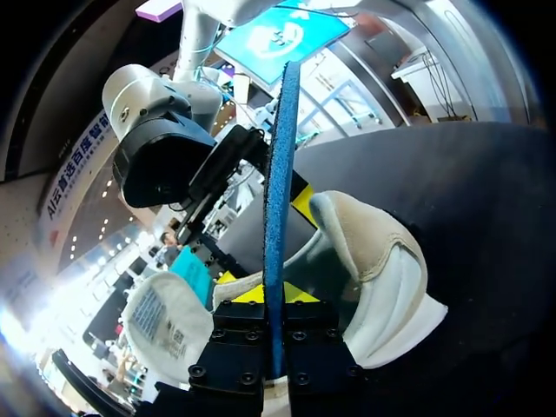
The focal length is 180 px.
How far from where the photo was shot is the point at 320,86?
3.024 m

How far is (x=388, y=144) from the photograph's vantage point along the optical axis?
0.287 m

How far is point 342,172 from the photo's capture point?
14.46 inches

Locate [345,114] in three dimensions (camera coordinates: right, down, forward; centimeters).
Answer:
(122.4, -175.4, 277.3)

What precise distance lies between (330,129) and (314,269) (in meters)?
4.146

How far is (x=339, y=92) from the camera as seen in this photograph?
1891 mm

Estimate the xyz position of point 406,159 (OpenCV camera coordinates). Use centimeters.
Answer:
(19.8, -8.2, 22.2)

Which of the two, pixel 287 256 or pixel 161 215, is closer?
pixel 287 256

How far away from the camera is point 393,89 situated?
49.56 inches

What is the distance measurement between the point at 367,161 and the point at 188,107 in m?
0.316

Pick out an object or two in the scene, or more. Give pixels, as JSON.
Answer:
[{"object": "blue strip", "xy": [280, 174]}]

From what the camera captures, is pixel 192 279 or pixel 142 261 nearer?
pixel 192 279

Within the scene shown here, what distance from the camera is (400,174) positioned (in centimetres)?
21.8

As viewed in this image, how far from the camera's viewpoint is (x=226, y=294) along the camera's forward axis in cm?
12.9

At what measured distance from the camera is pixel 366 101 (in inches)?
75.24

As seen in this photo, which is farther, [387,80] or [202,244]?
[387,80]

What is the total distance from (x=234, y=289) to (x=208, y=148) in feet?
0.383

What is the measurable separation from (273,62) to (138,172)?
4.932 ft
